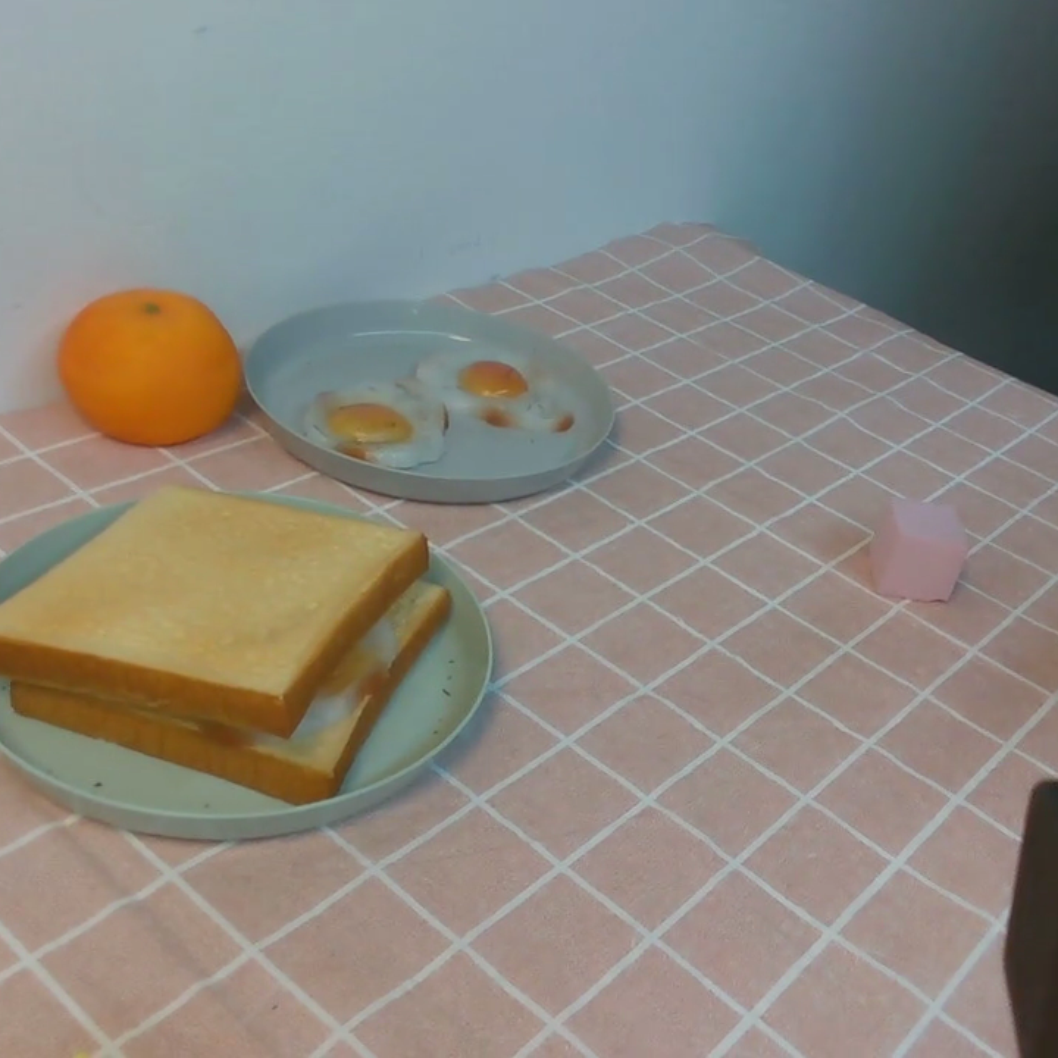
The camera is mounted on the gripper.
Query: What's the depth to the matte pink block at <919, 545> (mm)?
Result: I'd estimate 661mm.
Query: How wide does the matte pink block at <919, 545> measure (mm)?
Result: Best guess: 48mm.
